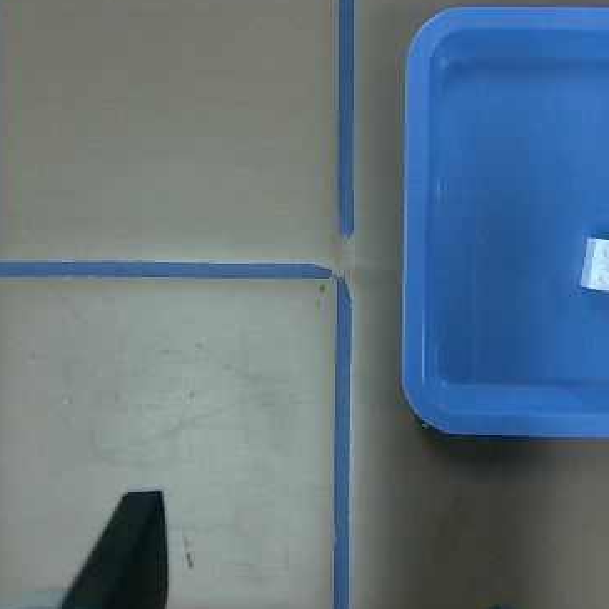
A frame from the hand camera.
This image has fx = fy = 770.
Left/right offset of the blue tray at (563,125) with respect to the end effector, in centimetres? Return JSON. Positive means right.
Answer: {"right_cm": 12.7}
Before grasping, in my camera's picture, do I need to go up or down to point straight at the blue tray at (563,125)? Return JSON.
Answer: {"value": "up"}
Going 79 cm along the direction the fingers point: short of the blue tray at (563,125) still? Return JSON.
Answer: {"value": false}
